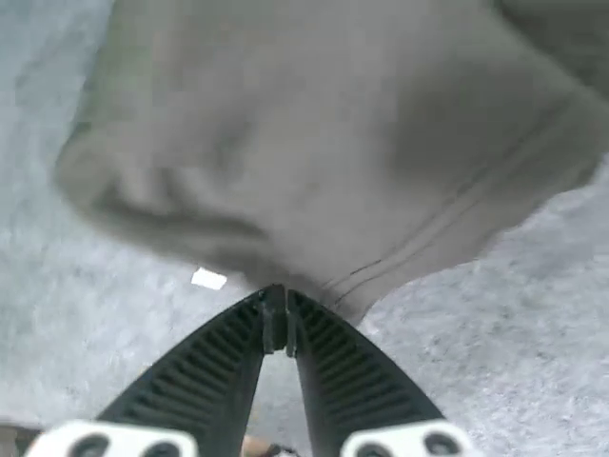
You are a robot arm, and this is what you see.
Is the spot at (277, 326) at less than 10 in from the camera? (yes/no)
yes

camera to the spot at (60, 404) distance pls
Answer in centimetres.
Looks like 26.2 cm.

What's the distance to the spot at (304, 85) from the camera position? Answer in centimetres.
I'd say 16.9 cm.

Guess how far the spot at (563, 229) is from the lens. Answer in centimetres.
19.8 cm or so.

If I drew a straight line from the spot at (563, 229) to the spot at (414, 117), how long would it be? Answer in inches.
They're about 3.6 in apart.

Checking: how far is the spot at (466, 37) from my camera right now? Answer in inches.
About 6.3 in from the camera.

